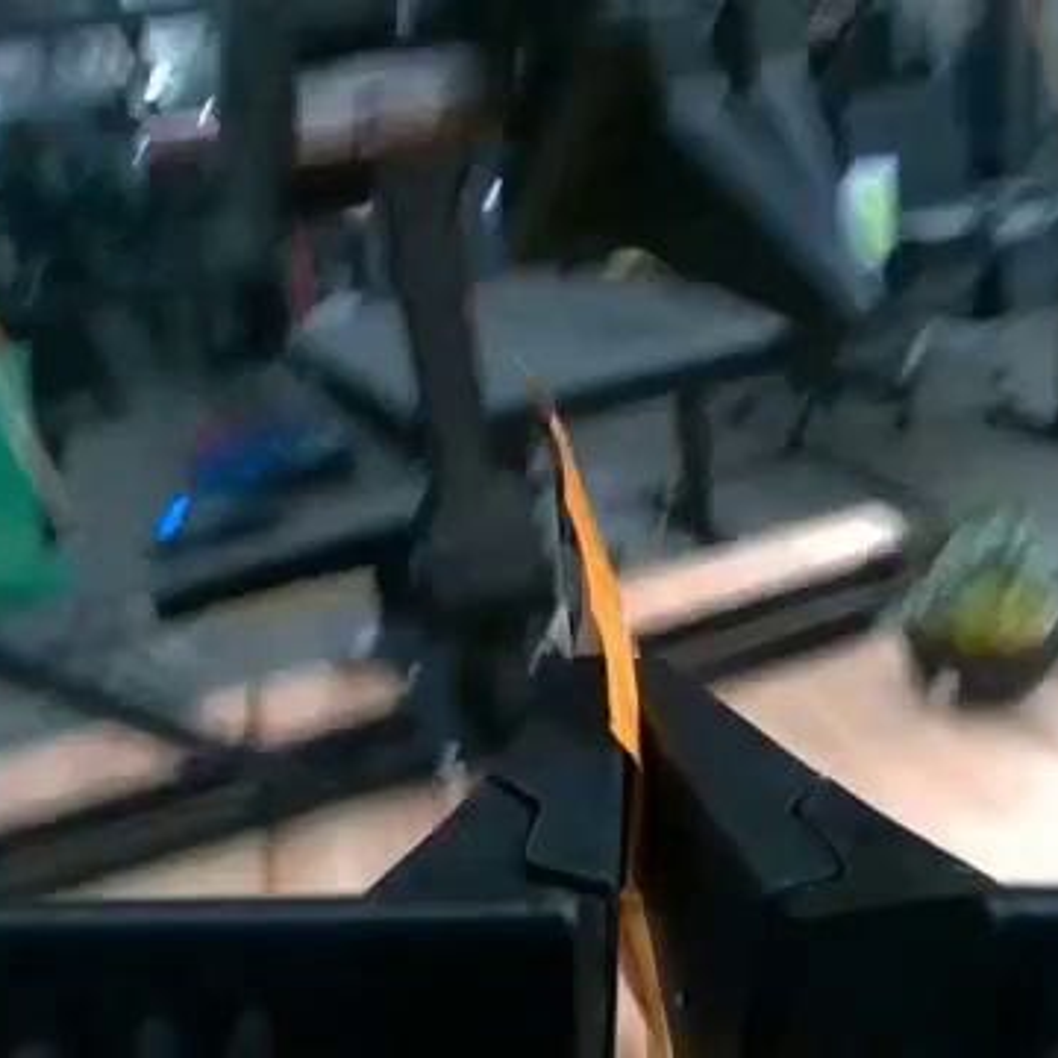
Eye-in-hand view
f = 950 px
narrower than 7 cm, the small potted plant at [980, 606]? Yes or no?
No.
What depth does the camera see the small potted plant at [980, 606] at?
0.566 m.
